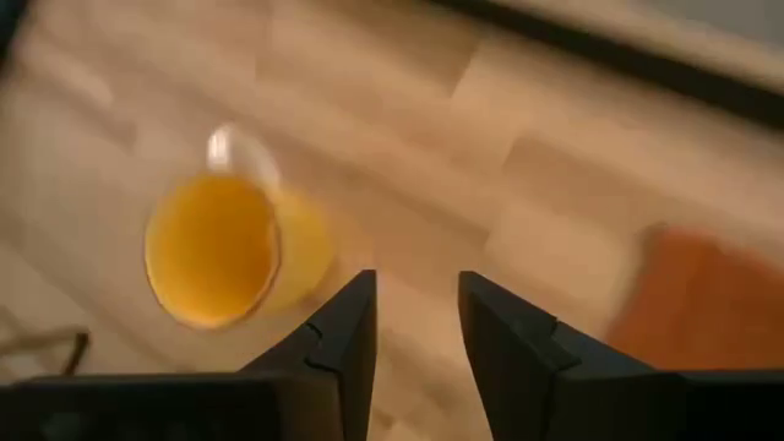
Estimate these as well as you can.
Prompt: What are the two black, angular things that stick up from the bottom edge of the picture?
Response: The gripper's fingers

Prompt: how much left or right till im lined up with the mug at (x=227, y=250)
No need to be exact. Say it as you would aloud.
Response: Left ten centimetres.

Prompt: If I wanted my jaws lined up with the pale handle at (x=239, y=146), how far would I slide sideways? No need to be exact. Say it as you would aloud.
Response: Left fourteen centimetres.

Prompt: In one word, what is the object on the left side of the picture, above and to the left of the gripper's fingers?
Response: Mug

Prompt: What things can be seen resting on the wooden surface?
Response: A yellow mug and an orange-red item

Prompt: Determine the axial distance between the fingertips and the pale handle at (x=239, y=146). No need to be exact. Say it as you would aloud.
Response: Twenty-four centimetres.

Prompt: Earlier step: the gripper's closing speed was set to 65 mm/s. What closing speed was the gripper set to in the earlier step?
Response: The gripper's closing speed was set to 65 mm/s.

